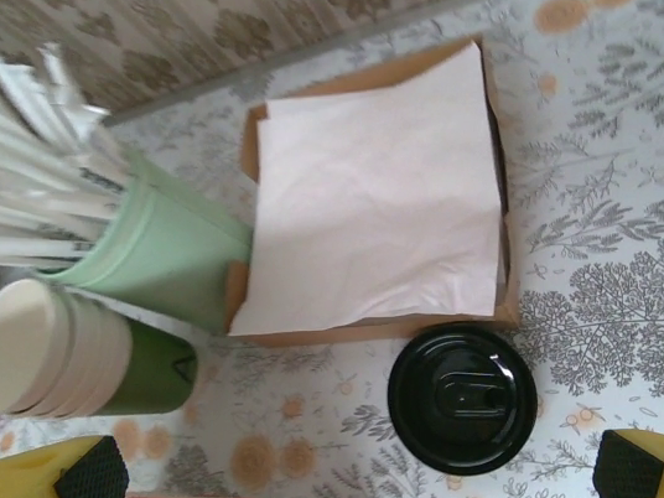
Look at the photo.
> Which way — right or left — should the gripper move to back off from the mint green cup?
right
> Using the flat black lid as the anchor, say whether the mint green cup is right or left of it in the image.
left
> Tell me if the flat black lid is up or down from the mint green cup in this photo.
down
